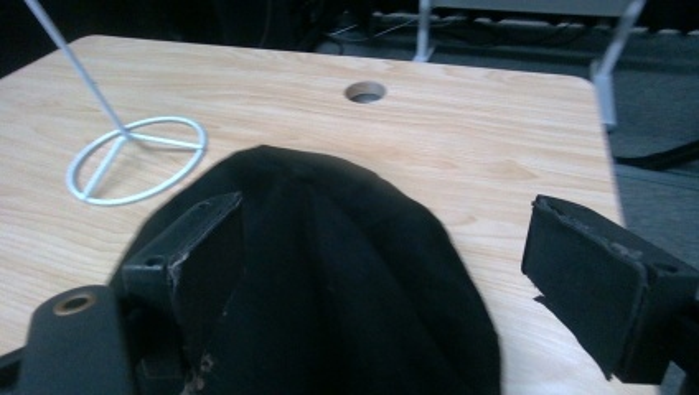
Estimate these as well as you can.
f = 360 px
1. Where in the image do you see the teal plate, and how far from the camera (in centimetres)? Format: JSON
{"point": null, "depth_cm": null}
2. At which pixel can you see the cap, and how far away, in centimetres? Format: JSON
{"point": [347, 247], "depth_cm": 18}
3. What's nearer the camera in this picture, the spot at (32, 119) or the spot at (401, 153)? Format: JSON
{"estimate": "spot at (401, 153)"}
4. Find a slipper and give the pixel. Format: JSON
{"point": null}
